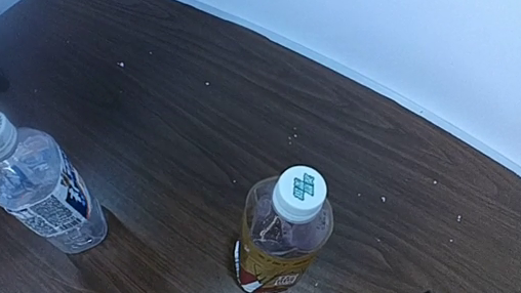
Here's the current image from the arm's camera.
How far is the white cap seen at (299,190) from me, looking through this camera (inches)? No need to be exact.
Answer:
It's roughly 8 in from the lens.
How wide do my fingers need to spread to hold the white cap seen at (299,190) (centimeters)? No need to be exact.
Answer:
Just about 3 cm.
